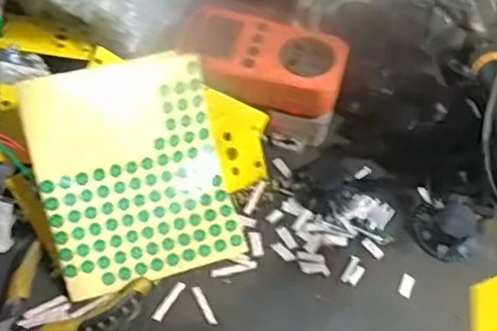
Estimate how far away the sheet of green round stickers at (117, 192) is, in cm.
40.1
